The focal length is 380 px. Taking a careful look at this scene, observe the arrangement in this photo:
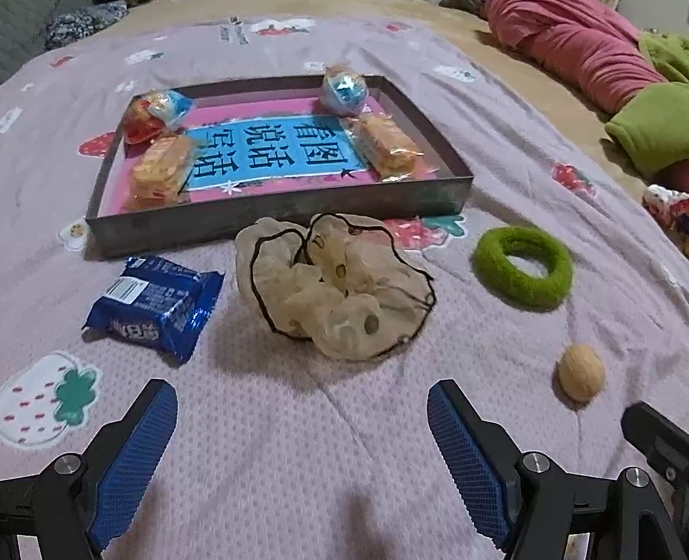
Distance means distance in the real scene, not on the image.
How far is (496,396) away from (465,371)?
2.3cm

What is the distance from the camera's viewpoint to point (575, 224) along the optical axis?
12.28 inches

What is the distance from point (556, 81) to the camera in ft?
2.27

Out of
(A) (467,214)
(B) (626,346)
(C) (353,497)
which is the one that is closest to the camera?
(C) (353,497)

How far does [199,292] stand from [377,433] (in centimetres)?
12.6

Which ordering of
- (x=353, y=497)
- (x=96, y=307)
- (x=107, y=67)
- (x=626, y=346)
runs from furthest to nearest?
(x=107, y=67), (x=626, y=346), (x=96, y=307), (x=353, y=497)

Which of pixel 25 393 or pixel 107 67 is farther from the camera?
pixel 107 67

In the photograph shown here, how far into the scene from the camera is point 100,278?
0.22 meters

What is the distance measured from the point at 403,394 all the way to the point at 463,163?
21.0cm

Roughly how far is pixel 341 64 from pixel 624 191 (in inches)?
17.02

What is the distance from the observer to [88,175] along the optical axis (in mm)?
293

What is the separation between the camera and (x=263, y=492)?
14.8 centimetres

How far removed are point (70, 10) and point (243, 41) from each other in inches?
38.72

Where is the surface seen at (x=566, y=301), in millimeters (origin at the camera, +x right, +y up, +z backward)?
(159, -15, -240)

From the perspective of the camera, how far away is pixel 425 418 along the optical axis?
0.586ft

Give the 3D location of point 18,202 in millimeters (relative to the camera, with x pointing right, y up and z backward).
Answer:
(-303, 75, -258)

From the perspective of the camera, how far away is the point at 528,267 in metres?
0.26

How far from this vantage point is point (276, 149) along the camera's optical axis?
0.34 metres

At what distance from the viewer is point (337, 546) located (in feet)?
0.44

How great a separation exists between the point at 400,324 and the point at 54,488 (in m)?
0.17

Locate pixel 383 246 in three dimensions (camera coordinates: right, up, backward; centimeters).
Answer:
(2.3, 1.9, -21.9)

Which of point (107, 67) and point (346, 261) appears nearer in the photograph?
point (346, 261)

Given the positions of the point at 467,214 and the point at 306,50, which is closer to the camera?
the point at 467,214
